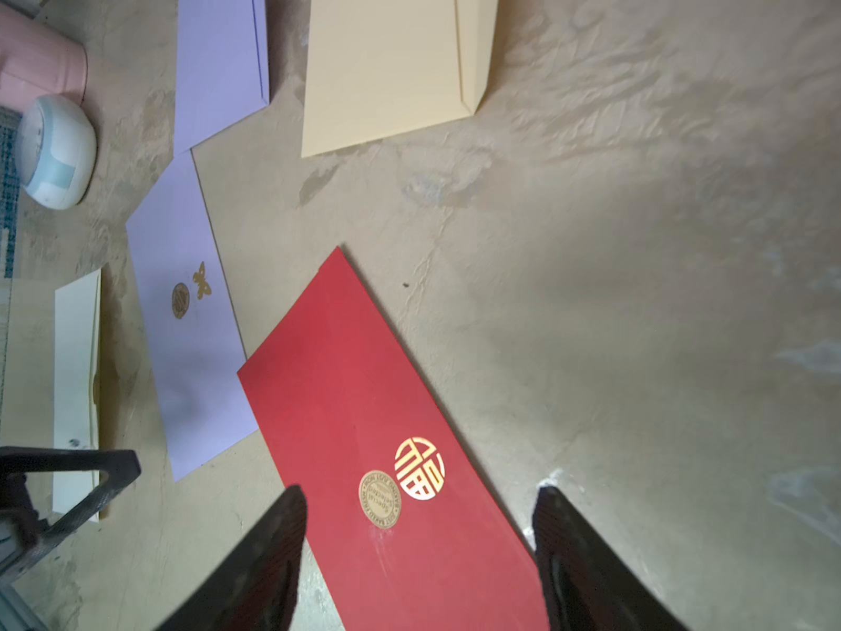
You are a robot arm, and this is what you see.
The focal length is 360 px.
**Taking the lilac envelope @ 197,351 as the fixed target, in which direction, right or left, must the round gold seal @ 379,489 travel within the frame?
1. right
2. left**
2

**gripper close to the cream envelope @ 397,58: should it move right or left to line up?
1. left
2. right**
1

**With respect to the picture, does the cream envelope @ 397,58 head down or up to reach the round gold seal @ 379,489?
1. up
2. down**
2

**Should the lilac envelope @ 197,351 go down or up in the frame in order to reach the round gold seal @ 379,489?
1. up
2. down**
2

